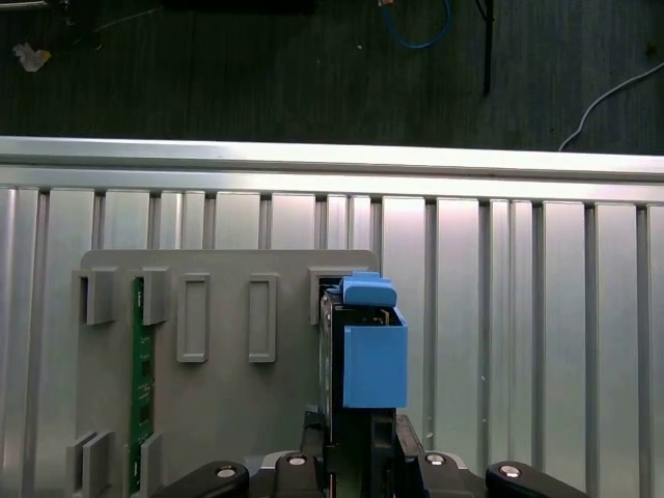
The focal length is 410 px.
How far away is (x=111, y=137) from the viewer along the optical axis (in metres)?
1.116

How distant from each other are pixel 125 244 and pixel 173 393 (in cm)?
10.9

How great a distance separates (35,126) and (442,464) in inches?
54.07

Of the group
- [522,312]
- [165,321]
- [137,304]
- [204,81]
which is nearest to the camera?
[137,304]

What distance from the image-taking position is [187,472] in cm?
27.6

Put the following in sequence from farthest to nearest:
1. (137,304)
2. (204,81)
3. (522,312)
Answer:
(204,81) > (522,312) > (137,304)

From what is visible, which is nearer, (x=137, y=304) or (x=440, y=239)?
(x=137, y=304)

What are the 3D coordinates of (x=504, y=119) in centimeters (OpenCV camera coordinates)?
(48.6, -37.9, 115.0)

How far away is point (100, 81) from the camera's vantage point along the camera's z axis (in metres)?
1.120

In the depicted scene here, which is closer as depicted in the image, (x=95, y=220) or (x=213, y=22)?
(x=95, y=220)

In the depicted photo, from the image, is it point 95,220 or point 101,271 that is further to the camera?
point 95,220

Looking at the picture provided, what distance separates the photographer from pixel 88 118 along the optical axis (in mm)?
1116

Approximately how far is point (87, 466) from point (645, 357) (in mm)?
390

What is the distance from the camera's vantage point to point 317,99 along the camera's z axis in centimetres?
113.0

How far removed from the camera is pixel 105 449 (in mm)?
267

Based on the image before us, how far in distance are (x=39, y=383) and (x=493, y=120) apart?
1182 mm

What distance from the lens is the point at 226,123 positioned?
1.122 meters

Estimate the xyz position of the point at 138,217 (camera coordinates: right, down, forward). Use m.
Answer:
(-0.137, -0.026, 0.289)

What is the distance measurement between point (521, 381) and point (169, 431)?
249mm

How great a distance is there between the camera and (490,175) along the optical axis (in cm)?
30.3

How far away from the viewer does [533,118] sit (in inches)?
45.45

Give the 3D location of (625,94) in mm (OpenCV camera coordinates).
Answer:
(845, -460, 1171)

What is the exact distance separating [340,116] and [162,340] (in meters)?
0.968
